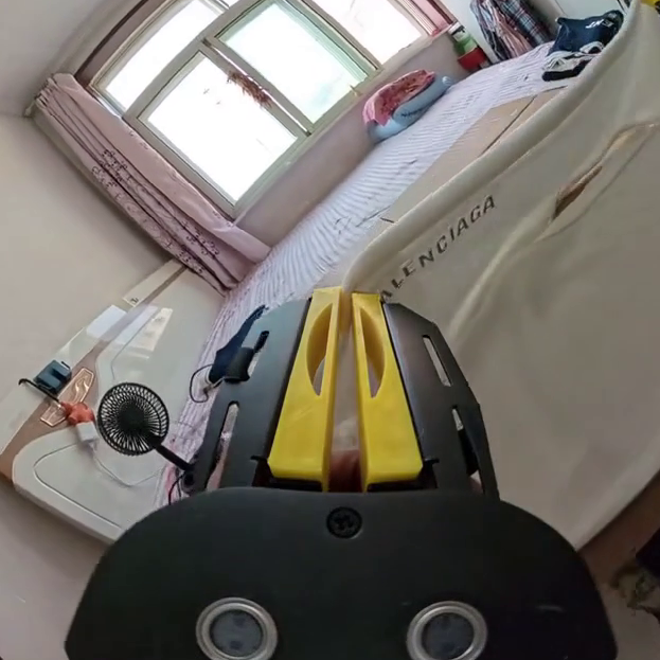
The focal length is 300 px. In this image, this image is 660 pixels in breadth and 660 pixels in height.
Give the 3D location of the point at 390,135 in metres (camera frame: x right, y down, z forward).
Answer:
(0.554, -1.756, 2.309)

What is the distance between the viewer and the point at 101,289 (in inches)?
66.31

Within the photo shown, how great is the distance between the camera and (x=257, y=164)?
9.561 feet

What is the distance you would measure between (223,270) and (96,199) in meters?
1.567

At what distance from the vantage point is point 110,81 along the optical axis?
81.48 inches

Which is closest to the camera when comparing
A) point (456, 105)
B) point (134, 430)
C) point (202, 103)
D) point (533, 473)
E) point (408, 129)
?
point (533, 473)

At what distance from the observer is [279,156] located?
2.895 metres

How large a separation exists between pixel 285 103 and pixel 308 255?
2185 millimetres

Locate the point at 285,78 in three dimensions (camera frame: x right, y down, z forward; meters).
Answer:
(-0.508, -2.718, 2.508)

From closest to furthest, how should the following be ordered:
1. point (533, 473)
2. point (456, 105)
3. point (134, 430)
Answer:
point (533, 473)
point (134, 430)
point (456, 105)

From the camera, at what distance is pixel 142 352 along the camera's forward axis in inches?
60.95

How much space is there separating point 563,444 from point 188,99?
3879 millimetres

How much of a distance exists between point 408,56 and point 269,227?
8.201ft

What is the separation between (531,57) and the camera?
3.481ft

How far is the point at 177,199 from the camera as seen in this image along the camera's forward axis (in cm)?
244.1

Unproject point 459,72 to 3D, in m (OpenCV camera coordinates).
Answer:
(1.501, -2.892, 2.396)

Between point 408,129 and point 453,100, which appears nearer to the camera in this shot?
point 453,100

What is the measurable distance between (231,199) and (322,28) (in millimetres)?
2304

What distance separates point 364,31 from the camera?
2317 mm

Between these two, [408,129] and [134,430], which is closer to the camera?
[134,430]

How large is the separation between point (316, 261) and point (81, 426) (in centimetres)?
134.9

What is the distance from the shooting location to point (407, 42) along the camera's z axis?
7.976 ft

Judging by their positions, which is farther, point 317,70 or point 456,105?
point 317,70
